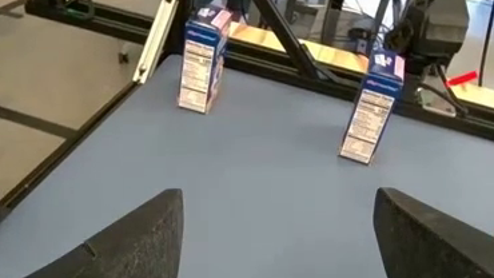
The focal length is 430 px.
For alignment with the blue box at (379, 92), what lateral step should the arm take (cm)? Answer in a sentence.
The left/right displacement of the blue box at (379, 92) relative to the tool tip is 13.5 cm right.
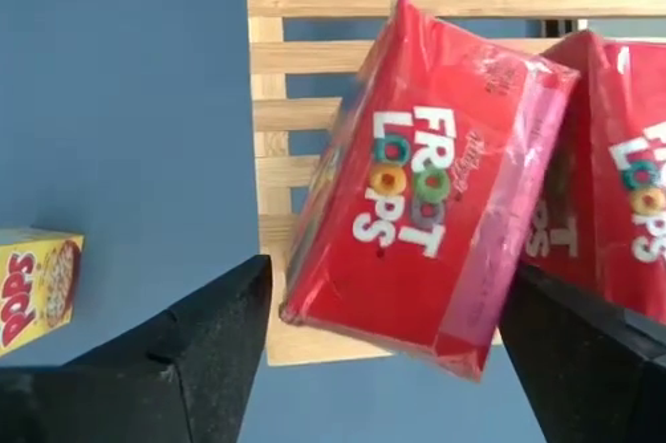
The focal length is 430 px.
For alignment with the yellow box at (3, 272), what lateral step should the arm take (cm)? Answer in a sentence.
The left/right displacement of the yellow box at (3, 272) relative to the tool tip is 22.0 cm left.
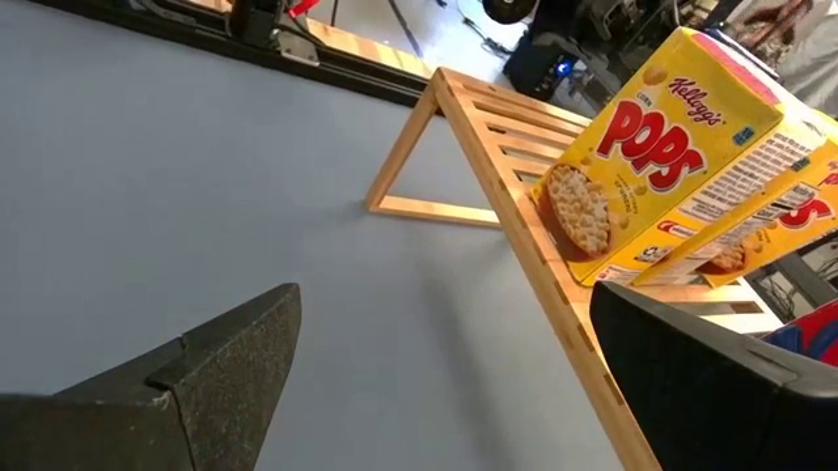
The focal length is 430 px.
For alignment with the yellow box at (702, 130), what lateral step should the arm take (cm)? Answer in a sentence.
The left/right displacement of the yellow box at (702, 130) relative to the tool tip is 11.7 cm right.
